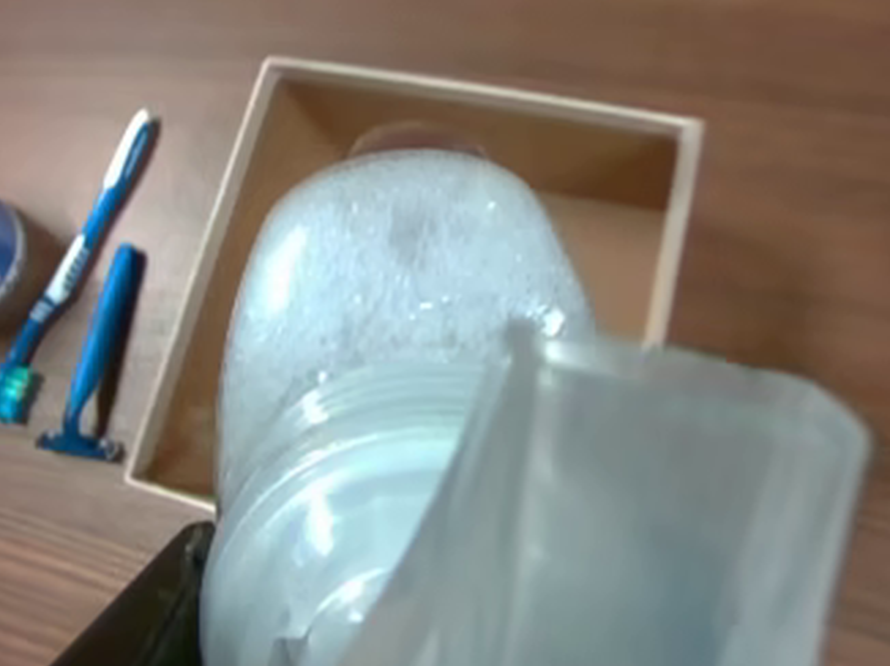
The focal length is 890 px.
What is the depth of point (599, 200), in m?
0.442
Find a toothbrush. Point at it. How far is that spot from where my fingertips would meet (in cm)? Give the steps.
Where the fingertips would meet: pixel (454, 564), depth ≈ 9.5 cm
Toothbrush: pixel (17, 380), depth ≈ 46.5 cm
Ahead = object depth - fingertip depth = 46.5 - 9.5 = 37.0 cm
Right of the fingertips ≈ -23.1 cm
Down from the fingertips ≈ 4.0 cm
Total distance = √(ahead² + right² + down²) = √(37.0² + (-23.1)² + 4.0²) = 43.8 cm
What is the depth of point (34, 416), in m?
0.466
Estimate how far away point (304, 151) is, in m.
0.420
